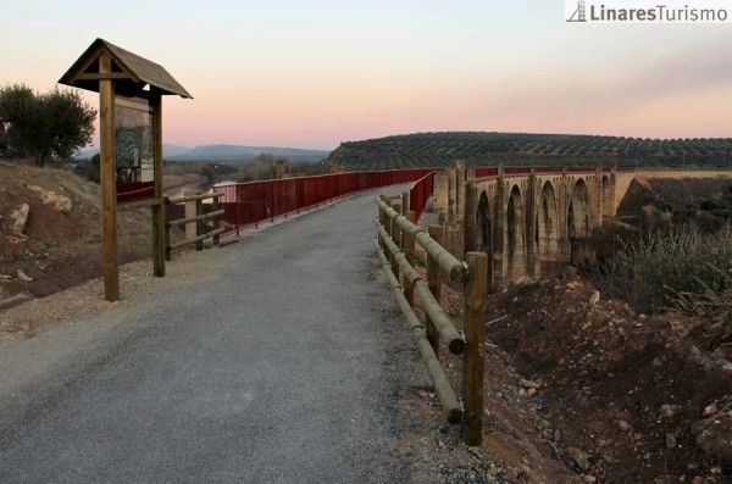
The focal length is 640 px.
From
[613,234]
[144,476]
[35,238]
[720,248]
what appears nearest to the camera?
[144,476]

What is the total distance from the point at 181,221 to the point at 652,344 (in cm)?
887

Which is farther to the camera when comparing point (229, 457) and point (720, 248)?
point (720, 248)

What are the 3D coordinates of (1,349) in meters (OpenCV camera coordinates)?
(-3.83, 1.13, 6.71)

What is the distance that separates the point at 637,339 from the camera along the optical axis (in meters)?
6.84

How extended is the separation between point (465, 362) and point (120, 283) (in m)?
7.26

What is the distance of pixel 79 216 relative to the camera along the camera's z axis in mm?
16406

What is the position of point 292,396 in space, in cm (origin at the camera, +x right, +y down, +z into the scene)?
(-60, 125, 515)

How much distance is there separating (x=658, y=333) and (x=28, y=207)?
1359cm

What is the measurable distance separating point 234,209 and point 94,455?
12.0m

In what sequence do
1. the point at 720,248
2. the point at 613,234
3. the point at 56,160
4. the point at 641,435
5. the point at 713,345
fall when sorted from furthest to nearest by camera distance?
the point at 613,234, the point at 56,160, the point at 720,248, the point at 713,345, the point at 641,435

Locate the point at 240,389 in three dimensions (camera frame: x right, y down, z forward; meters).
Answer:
(-1.04, 1.23, 5.32)

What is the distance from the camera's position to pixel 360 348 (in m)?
6.51

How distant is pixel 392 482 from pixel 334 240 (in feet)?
36.7

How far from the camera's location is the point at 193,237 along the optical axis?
13500mm

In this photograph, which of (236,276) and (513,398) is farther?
(236,276)

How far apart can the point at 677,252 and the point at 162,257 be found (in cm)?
848

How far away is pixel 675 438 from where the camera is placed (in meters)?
4.97

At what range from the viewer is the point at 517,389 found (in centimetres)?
695

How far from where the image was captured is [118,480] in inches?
153

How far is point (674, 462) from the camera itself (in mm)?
4758

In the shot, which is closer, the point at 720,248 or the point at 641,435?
the point at 641,435

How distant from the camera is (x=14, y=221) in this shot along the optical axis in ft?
46.5
